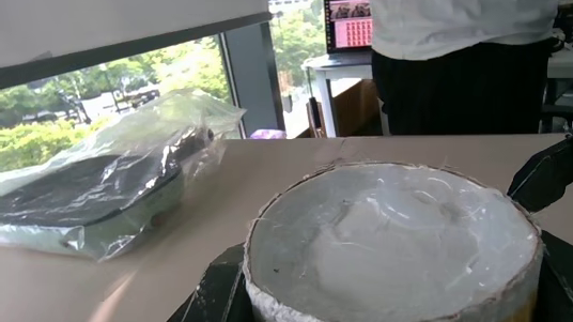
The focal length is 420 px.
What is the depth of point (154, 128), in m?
0.604
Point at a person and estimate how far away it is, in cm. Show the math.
Position in the image: (469, 27)
Opposite edges: (372, 49), (551, 49)
Apparent size = 551 - 372 = 179 px
Real size ≈ 33.5 cm
Distance from the camera = focal length × real size / apparent size = 420 × 33.5 / 179 = 78.6 cm
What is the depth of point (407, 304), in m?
0.064
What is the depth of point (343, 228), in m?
0.084
